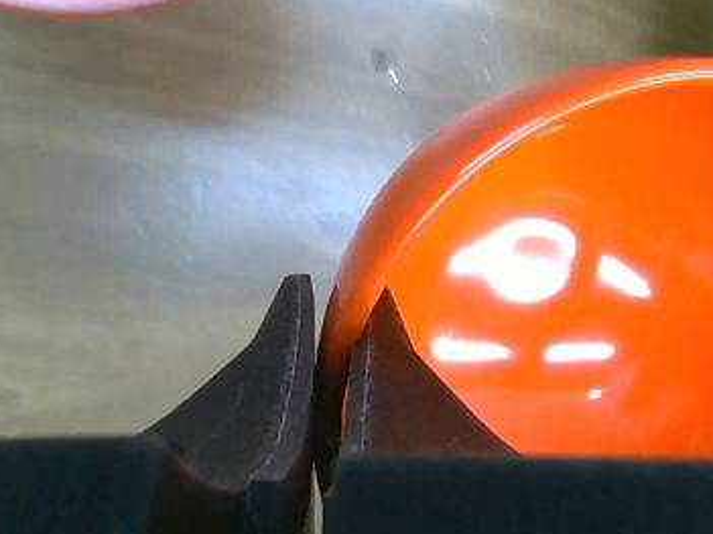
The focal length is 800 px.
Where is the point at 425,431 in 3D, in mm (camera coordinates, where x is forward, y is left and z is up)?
(81, -7, -16)

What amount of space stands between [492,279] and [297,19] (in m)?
0.106

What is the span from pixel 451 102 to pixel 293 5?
66mm

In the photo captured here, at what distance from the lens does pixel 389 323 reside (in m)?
0.118

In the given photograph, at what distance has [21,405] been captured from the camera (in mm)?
249

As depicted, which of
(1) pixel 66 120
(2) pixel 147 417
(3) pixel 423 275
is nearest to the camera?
(3) pixel 423 275

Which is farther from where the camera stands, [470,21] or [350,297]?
[470,21]

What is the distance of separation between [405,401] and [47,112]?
161 millimetres

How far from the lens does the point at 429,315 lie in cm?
16.8

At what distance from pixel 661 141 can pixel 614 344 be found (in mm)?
50

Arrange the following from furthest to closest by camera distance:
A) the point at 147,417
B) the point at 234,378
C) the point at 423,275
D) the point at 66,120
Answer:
the point at 147,417, the point at 66,120, the point at 423,275, the point at 234,378

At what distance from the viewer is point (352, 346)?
0.362 feet

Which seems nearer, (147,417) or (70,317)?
(70,317)

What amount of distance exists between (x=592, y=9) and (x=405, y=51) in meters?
0.075

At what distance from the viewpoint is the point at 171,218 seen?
242 millimetres

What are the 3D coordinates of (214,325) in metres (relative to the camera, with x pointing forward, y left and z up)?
(0.265, 0.047, -0.019)

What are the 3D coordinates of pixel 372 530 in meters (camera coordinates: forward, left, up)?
(0.033, -0.001, -0.010)

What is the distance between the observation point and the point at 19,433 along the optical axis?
25.3 cm

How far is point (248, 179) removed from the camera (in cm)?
24.7

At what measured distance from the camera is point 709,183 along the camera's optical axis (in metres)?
0.156

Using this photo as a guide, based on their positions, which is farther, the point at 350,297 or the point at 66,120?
the point at 66,120

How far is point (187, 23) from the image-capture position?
0.217 m

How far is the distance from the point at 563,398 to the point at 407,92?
12.0 cm
